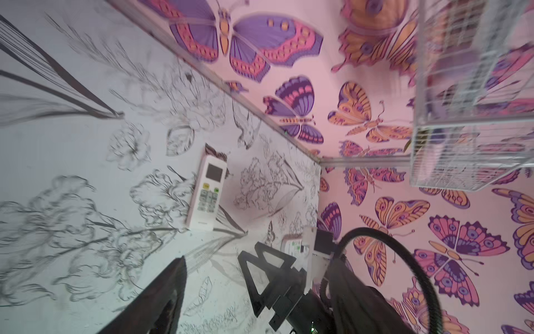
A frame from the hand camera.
Q: To pick up the white remote control, how wide is it across? Report lengths in centimeters. A rough figure will do.
A: about 5 centimetres
Q: How far does the white remote control lie from the point of view of this shot? Report lengths in centimeters. A rough figure will do.
A: about 35 centimetres
